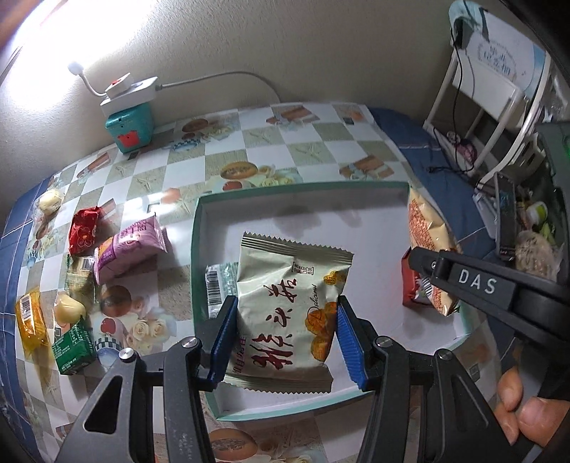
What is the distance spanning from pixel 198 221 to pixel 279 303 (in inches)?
6.41

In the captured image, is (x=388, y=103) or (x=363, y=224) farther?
(x=388, y=103)

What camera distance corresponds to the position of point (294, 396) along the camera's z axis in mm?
167

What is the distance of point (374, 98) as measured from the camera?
16.60 inches

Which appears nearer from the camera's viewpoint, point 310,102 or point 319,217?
point 319,217

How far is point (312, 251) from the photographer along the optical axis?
121mm

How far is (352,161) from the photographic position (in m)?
0.32

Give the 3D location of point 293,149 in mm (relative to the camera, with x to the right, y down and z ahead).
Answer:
(15, -151, 325)

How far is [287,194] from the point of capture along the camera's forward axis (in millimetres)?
258

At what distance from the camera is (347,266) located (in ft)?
0.39

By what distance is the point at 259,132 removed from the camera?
345 millimetres

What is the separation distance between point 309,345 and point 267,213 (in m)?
0.19

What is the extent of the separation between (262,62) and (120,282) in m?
0.44

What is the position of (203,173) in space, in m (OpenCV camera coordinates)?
(-0.116, -0.102, 0.290)

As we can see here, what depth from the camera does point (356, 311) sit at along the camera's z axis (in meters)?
0.21

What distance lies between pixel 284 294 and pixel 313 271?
0.069 ft

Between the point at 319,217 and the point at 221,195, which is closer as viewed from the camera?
the point at 221,195
